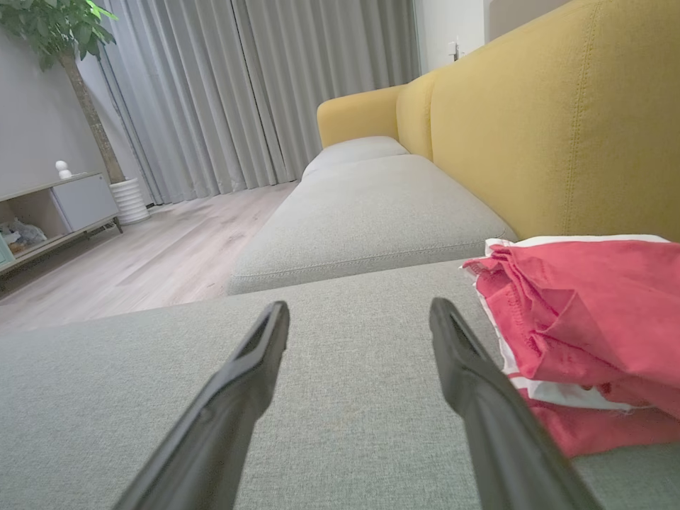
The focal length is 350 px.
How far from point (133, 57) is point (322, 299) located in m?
4.023

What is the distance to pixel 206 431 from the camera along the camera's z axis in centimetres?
6.4

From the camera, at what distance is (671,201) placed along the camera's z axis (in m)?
0.489

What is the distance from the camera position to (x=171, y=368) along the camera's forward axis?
31.4 cm

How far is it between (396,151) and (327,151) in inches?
28.65

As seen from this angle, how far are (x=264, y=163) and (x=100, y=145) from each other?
138.6 centimetres

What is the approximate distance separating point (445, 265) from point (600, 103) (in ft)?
1.022

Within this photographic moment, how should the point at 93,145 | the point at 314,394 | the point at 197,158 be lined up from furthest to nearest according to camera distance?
the point at 197,158, the point at 93,145, the point at 314,394

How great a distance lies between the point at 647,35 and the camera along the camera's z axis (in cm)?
42.9

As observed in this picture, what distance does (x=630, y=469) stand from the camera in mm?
161

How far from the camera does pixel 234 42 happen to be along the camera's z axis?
10.884 feet

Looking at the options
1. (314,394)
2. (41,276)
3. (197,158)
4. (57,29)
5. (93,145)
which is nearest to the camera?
(314,394)

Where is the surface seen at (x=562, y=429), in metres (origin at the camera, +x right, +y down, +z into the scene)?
(0.120, 0.094, 0.175)

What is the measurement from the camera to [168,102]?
3524 mm

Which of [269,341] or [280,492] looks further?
[280,492]

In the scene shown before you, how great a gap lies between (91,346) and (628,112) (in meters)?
0.734

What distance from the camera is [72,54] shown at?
2.814 m

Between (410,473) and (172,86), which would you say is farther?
(172,86)

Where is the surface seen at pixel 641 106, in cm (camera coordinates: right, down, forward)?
(40.1, -19.9, 45.1)

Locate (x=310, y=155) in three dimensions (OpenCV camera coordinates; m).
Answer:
(-0.291, -0.993, 3.611)

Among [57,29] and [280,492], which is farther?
[57,29]

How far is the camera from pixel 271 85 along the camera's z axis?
3421 millimetres

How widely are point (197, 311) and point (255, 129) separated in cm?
345.2
